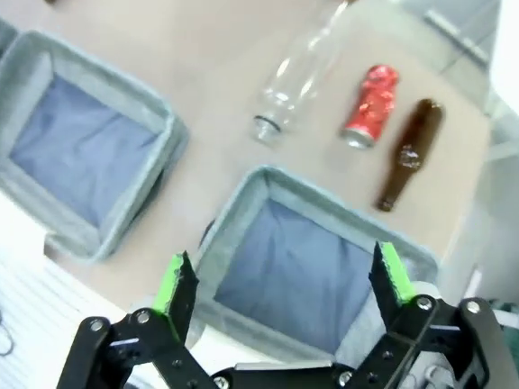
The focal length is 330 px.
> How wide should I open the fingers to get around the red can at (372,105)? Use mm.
54 mm
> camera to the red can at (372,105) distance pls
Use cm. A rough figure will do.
45 cm
